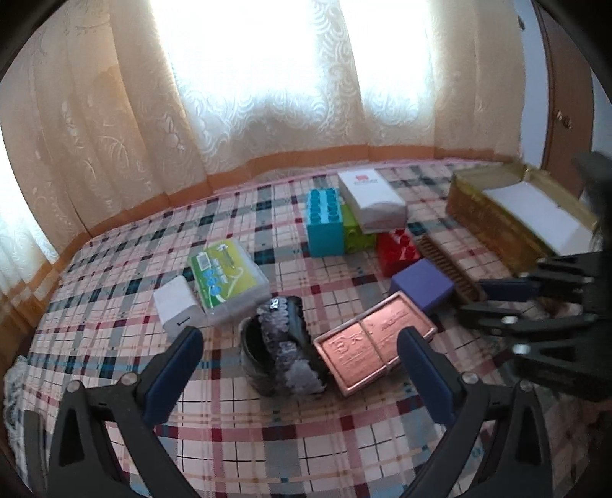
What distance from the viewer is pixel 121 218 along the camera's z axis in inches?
13.95

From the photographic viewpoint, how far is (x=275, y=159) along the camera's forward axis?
377mm

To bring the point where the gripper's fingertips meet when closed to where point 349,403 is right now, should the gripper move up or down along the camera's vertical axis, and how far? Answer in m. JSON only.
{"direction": "down", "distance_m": 0.051}

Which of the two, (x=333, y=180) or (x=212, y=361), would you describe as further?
(x=333, y=180)

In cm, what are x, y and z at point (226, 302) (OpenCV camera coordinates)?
(-5.3, 2.9, 16.1)

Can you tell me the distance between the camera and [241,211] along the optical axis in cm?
31.0

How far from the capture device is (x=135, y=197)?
0.340m

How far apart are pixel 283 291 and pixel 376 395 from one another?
0.112 meters

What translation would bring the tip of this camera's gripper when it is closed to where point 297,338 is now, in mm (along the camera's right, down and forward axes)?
(-1, 9, 1)

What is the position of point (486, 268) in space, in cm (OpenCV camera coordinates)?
(18.4, 0.6, 17.6)

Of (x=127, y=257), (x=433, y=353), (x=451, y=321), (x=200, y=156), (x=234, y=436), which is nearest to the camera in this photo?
(x=433, y=353)

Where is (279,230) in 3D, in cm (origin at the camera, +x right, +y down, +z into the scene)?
(-2.3, -3.6, 26.3)

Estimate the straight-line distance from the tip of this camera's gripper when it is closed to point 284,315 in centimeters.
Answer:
1.3

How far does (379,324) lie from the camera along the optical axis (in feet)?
0.463

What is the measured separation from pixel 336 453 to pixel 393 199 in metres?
0.186

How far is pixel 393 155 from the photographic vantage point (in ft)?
1.209

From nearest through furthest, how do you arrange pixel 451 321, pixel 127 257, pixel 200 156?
pixel 451 321 → pixel 127 257 → pixel 200 156

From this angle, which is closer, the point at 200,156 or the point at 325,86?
the point at 325,86

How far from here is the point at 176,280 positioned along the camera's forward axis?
19.5cm

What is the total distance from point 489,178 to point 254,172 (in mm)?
368

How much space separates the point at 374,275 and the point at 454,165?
1.098 feet

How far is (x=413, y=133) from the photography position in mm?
337

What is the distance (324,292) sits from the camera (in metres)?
0.190

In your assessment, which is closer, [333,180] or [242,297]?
[242,297]

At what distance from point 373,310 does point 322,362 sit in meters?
0.050

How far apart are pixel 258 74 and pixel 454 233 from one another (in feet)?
1.164

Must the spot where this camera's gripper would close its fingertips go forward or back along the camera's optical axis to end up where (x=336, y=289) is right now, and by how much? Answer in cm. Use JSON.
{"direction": "forward", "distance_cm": 6.0}
